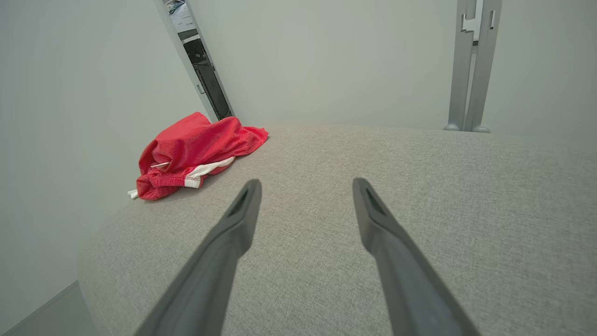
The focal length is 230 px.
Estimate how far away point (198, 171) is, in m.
0.388
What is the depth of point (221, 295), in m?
0.064
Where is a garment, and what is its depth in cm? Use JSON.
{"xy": [196, 147], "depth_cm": 40.0}
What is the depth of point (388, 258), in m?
0.072
